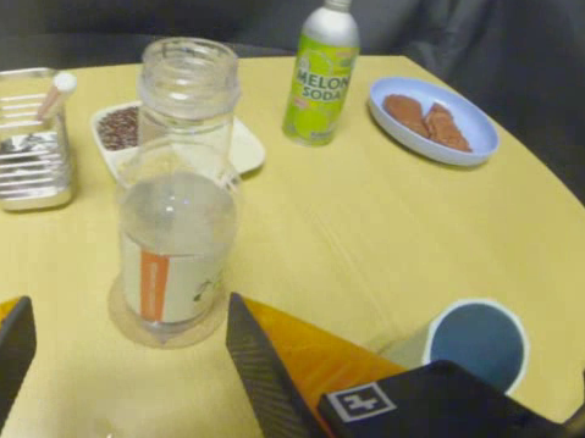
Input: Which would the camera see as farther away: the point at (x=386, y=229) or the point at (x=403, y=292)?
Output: The point at (x=386, y=229).
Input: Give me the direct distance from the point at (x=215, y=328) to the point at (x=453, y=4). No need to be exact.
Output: Roughly 96 centimeters.
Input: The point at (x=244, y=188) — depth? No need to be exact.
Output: Roughly 37 centimeters.
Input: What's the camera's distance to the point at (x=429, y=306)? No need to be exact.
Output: Roughly 30 centimeters.
